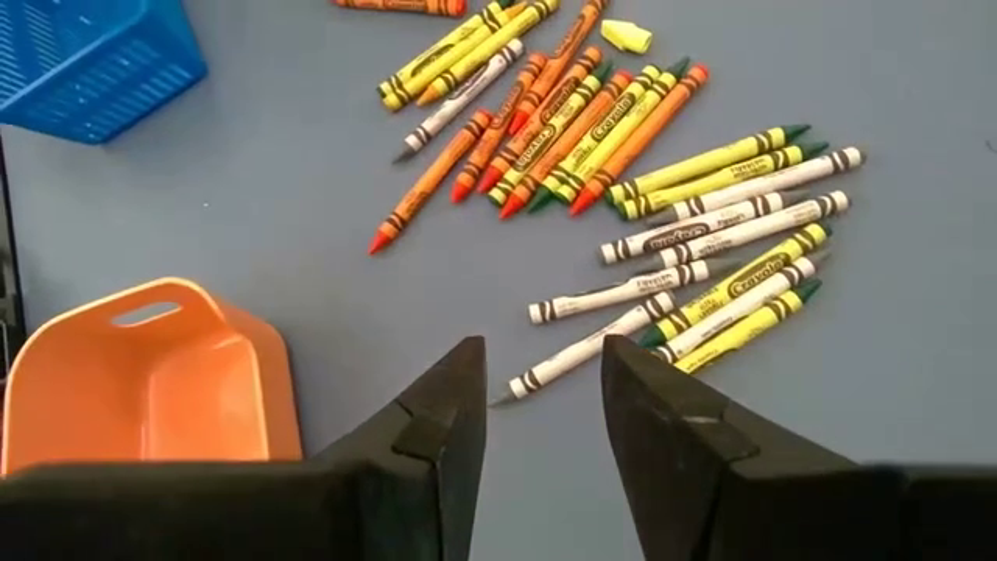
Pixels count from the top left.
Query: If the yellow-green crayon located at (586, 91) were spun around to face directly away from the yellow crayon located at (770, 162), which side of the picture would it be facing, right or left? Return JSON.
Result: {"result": "left"}
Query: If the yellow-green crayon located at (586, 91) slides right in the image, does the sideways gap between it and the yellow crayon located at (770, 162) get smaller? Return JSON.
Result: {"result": "yes"}
